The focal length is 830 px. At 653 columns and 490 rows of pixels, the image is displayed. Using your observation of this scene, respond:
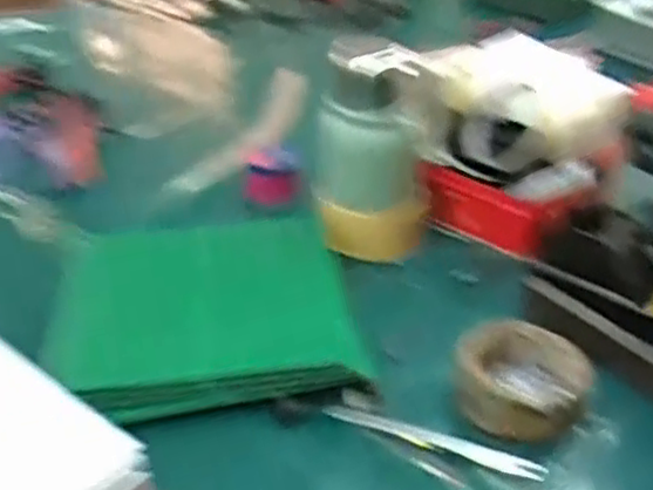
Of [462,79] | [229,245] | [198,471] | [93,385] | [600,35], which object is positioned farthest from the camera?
[600,35]

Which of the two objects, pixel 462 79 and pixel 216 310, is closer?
pixel 216 310

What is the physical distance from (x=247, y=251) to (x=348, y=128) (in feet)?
0.470

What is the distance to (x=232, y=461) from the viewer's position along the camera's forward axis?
528mm

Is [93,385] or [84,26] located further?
[84,26]

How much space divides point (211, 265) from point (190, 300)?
35 mm

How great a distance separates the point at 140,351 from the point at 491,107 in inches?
15.13

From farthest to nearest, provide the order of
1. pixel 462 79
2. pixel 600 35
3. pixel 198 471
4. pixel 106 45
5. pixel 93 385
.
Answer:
1. pixel 600 35
2. pixel 106 45
3. pixel 462 79
4. pixel 93 385
5. pixel 198 471

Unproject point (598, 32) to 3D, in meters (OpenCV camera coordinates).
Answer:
(0.427, -0.334, 1.299)

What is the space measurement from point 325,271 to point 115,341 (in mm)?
164

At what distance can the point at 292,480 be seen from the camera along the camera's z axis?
524 mm

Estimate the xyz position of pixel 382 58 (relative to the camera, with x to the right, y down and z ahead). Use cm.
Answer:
(4.6, -15.4, 68.5)

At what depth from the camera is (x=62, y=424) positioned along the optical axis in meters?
0.478

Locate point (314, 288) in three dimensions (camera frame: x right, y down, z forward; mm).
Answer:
(-9, 33, 631)

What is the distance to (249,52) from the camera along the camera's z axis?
121.5 cm

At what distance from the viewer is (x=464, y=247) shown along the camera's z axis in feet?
2.478

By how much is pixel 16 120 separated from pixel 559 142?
1.860 ft

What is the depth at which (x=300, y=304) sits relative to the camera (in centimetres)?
62.3

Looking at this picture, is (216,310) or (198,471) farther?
(216,310)

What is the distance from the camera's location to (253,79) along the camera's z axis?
4.016ft

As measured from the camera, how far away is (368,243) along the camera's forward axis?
730mm

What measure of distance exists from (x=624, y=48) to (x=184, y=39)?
0.657m

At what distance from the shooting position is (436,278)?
72.2 centimetres
